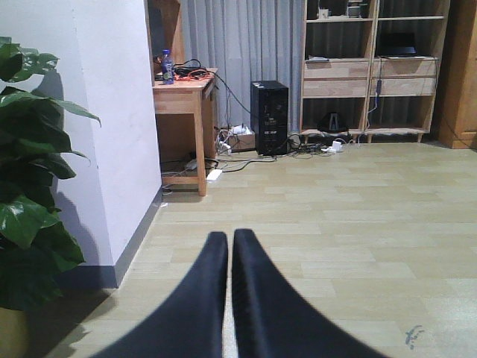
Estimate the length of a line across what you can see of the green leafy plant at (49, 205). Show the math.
Actual size: about 72.7 cm
Edges: (49, 54), (49, 300)
Apparent size = 300 - 54 = 246 px
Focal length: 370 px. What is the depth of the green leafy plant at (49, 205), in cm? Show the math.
Depth = focal length * actual size / apparent size = 370 * 72.7 / 246 = 109.3 cm
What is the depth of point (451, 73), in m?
3.319
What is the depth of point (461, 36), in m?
3.149
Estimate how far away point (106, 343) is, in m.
1.168
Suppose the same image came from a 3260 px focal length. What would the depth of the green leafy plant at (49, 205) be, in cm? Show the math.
Depth = focal length * actual size / apparent size = 3260 * 72.7 / 246 = 963.4 cm
